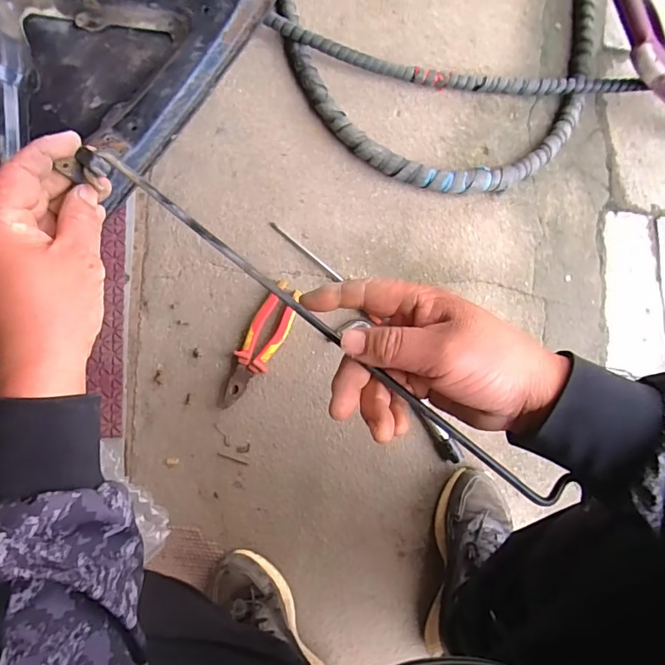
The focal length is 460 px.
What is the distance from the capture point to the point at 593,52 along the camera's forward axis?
82.3 centimetres

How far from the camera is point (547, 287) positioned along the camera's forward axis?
786mm

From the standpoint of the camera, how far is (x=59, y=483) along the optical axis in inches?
10.98

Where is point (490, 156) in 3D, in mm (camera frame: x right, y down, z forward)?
(264, -293, 760)

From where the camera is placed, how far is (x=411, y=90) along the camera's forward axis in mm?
745

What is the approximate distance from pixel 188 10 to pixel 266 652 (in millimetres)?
779

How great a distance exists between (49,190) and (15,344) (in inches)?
4.47

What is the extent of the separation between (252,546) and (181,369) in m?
0.301

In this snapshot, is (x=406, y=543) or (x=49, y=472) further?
(x=406, y=543)

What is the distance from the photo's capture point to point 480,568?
23.93 inches

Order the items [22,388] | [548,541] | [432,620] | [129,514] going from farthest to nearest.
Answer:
[432,620], [548,541], [129,514], [22,388]

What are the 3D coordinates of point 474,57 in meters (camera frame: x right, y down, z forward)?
(0.237, -0.458, 0.759)

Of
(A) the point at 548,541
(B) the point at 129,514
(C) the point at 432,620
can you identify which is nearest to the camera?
(B) the point at 129,514

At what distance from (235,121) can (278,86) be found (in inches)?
3.55

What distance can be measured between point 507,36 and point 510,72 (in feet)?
0.224

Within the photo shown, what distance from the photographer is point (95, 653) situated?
26.6 centimetres

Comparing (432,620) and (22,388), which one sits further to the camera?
(432,620)

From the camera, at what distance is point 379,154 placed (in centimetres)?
70.4

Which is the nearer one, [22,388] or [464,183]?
[22,388]

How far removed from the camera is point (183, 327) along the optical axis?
2.374 feet

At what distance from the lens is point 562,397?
0.269 metres

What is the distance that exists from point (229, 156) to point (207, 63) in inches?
5.91

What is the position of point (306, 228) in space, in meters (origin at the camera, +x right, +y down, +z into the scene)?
(-0.042, -0.167, 0.736)
